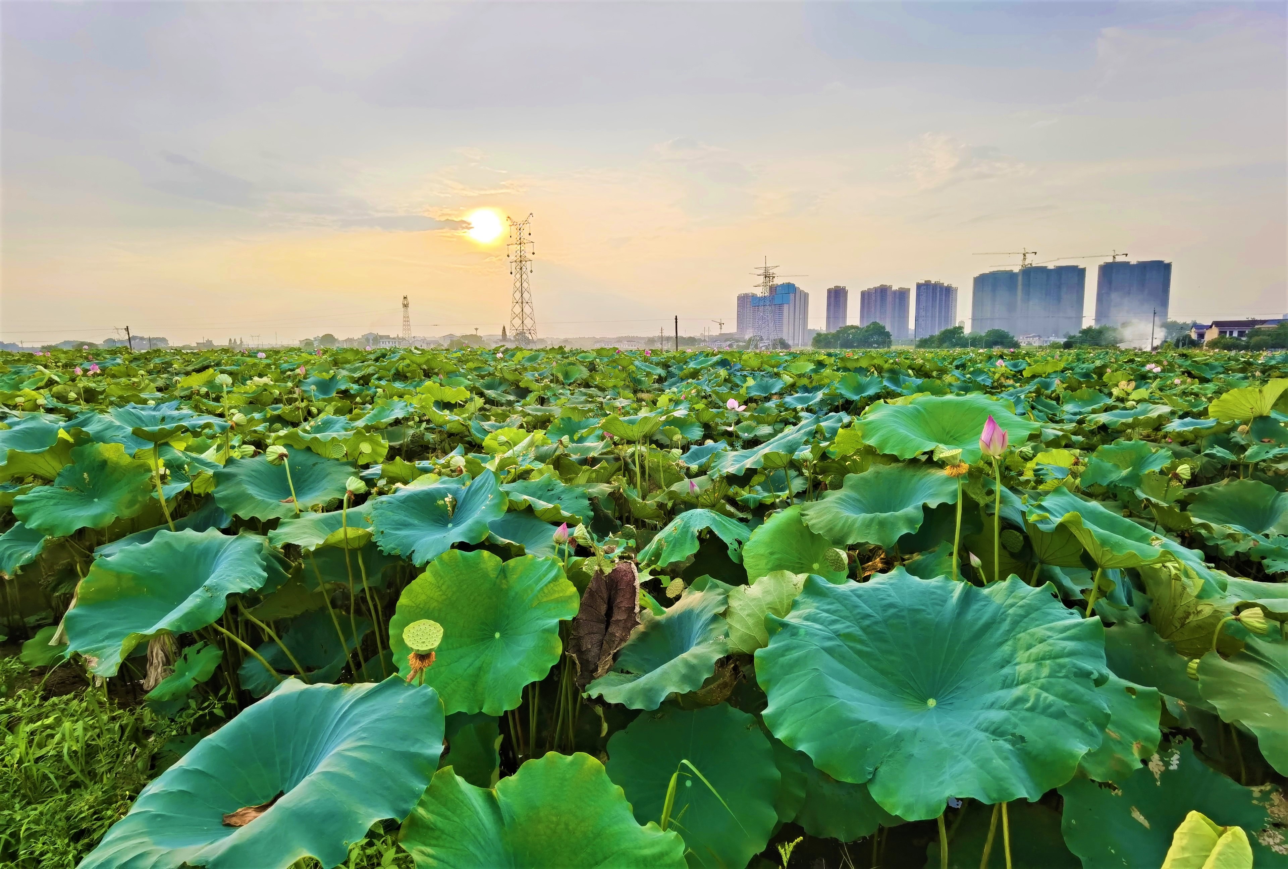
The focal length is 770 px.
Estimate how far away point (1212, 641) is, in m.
1.497
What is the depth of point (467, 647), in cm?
154.2
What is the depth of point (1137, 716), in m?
1.259
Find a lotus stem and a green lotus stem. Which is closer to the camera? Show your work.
Lotus stem: pixel (159, 483), depth ≈ 228.6 cm
Green lotus stem: pixel (997, 522), depth ≈ 160.5 cm
Depths: 160.5 < 228.6
Closer to the camera: green lotus stem
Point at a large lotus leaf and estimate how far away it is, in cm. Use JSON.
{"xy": [934, 688], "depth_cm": 129.2}
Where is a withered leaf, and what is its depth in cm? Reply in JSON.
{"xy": [604, 619], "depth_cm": 153.8}
